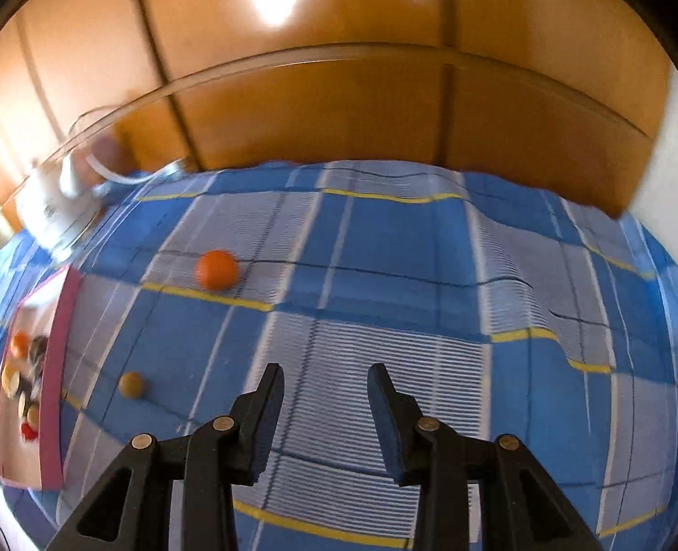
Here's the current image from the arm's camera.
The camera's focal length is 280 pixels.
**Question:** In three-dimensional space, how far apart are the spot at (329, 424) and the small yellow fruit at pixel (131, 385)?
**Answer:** I get 16.2 cm.

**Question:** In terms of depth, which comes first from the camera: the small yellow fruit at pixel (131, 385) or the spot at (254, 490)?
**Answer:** The spot at (254, 490) is closer to the camera.

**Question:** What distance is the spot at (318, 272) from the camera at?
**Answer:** Approximately 24.0 cm.

